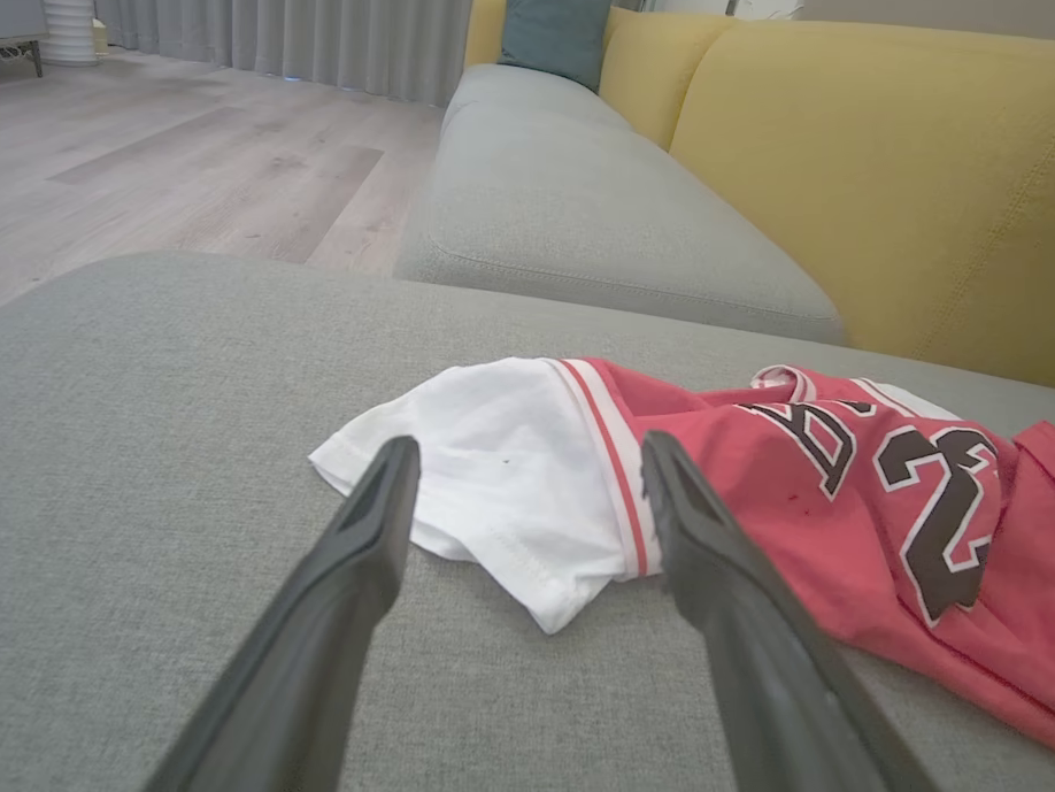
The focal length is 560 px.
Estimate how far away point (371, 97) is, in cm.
326.0
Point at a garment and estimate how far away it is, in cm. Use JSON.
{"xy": [964, 543], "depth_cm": 22.9}
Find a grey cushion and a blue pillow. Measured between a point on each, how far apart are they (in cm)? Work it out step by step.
Grey cushion: at (64, 502), depth: about 21.8 cm
Blue pillow: at (555, 23), depth: about 240.2 cm
Offset across the image: about 172.0 cm
Depth offset = 240.2 - 21.8 = 218.4 cm
Straight-line distance = sqrt(offset across the image^2 + depth offset^2) = sqrt(172.0^2 + 218.4^2) = 278.0 cm
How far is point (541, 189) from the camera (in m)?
0.777
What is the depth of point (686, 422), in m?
0.252
